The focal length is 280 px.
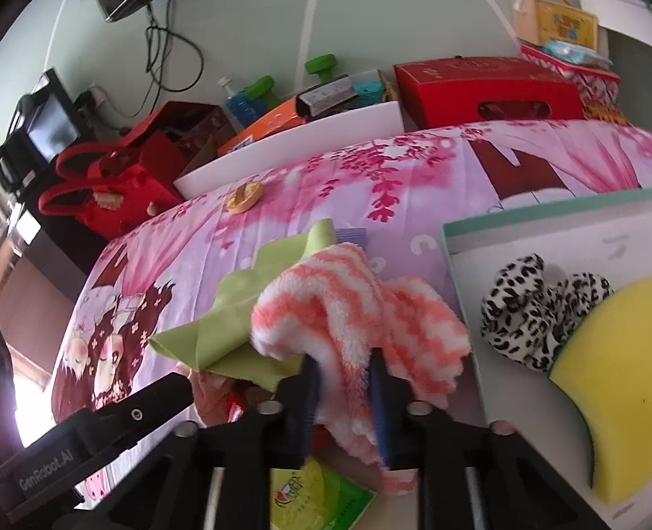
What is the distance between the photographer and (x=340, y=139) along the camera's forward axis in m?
0.379

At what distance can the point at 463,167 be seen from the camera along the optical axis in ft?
0.821

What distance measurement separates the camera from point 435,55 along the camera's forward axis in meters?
0.491

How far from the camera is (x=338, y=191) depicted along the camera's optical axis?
0.290m

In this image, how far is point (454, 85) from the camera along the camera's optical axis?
34.1 centimetres

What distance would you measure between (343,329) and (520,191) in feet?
0.715

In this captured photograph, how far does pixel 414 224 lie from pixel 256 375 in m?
0.170

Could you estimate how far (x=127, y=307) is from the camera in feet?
0.994

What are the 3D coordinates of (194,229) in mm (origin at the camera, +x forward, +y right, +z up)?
(359, -184, 52)

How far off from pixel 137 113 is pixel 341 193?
0.762m

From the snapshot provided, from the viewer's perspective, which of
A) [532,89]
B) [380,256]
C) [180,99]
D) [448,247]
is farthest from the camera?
[180,99]

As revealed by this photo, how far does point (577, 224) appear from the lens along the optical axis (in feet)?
0.495

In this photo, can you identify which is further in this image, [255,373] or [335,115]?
[335,115]

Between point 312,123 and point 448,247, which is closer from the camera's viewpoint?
point 448,247

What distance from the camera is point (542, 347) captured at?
100 millimetres

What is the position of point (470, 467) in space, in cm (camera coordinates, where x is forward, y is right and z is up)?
(5.5, 4.0, -5.6)

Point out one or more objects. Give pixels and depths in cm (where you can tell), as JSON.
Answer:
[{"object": "leopard-print scrunchie", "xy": [531, 307], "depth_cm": 10.6}, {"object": "white board", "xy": [300, 143], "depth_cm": 38.9}, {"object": "teal-rimmed white box", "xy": [562, 211], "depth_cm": 15.0}, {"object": "yellow sponge", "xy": [626, 384]}, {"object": "fluffy pink-and-white striped cloth", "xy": [350, 298], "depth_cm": 11.5}]

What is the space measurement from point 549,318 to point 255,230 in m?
0.276
